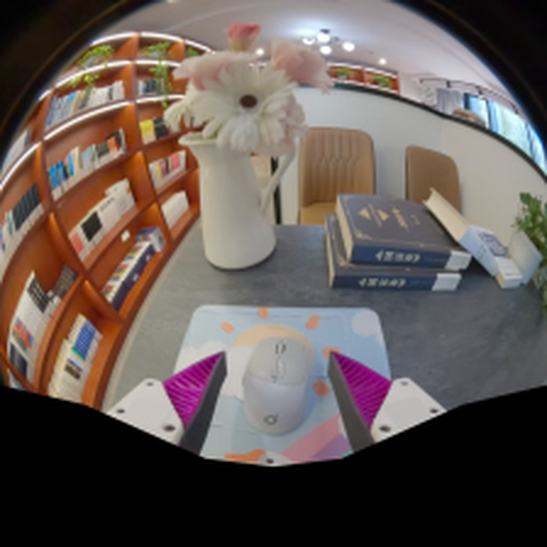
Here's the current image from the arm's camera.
If you measured straight from the spot at 413,150 to the spot at 152,274 with a ruler, what would you get? Spell it out.
Answer: one hundred seventy-seven centimetres
Please determine whether the spot at 389,164 is closer to the camera than the spot at 313,377. (yes/no)
Answer: no
How long would a straight line from the spot at 133,216 to the spot at 313,377 be? Spell it out.
Answer: one hundred forty-seven centimetres
Compute the depth of the spot at 152,274 in camera coordinates. Spell it out.
Answer: one hundred forty centimetres
How far back from the lens is the spot at 321,313? Spell it out.
Answer: twenty-seven centimetres
